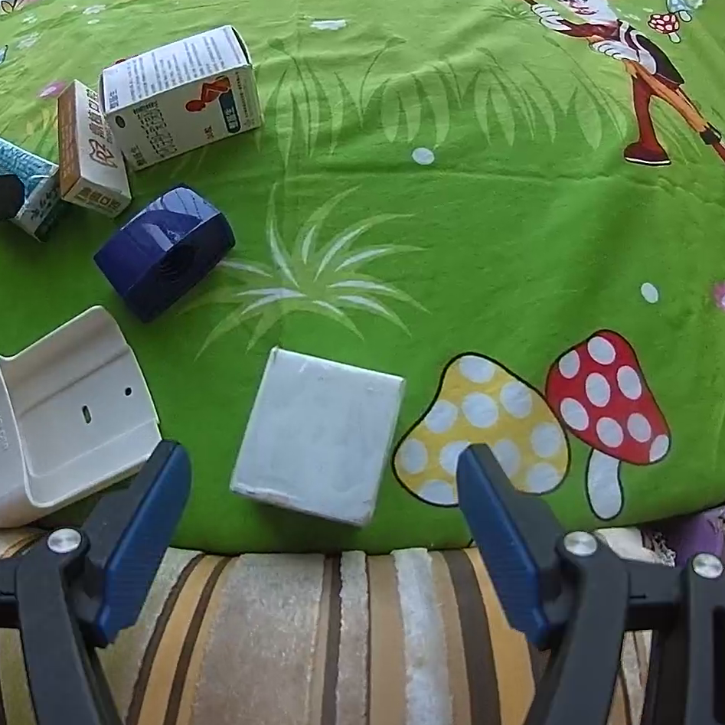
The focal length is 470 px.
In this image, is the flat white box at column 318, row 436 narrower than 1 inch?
No.

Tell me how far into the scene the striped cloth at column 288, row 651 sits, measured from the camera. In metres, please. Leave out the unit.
0.096

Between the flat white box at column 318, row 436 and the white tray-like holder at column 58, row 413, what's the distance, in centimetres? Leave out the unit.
11.1

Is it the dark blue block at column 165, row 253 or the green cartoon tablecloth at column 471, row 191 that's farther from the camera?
green cartoon tablecloth

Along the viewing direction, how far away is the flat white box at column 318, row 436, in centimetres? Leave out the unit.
12.6

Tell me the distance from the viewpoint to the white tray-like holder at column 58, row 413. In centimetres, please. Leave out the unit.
16.4

